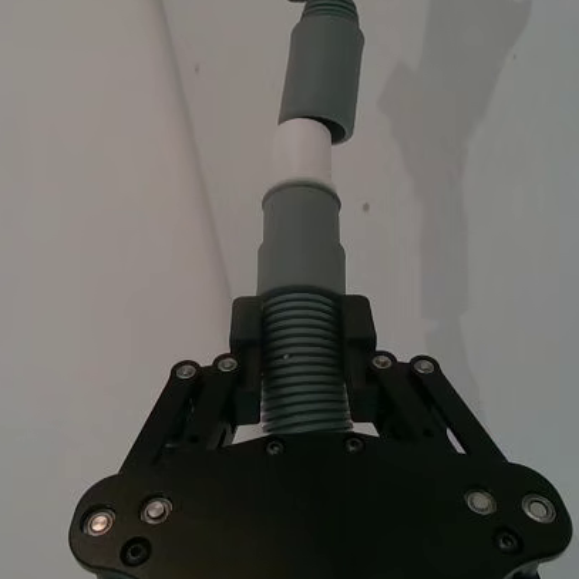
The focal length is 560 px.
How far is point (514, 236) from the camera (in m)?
0.244
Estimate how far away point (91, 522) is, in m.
0.108
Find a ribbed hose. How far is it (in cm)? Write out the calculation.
Position in the image: (303, 389)
Edge pixels: (264, 363), (340, 361)
Apparent size = sqrt((340 - 264)**2 + (363 - 361)**2) = 76 px
Physical size ~ 2.1 cm
Depth = focal length * physical size / apparent size = 560 * 2.1 / 76 = 15.5 cm
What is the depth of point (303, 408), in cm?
14.9
